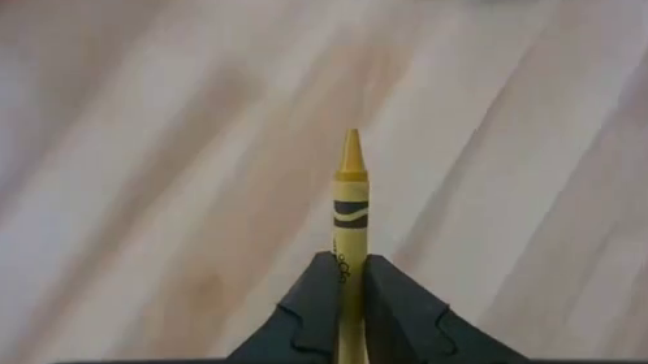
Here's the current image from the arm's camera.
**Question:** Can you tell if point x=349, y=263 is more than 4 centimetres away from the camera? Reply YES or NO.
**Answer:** YES.

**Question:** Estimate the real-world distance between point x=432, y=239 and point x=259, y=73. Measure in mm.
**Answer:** They're about 121 millimetres apart.

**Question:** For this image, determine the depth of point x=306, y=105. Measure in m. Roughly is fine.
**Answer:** Estimated at 0.21 metres.

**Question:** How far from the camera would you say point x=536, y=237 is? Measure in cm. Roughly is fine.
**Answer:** Looks like 19 centimetres.

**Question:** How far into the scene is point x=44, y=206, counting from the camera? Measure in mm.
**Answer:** Estimated at 213 millimetres.

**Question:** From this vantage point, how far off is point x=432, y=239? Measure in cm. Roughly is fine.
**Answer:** That's 19 centimetres.

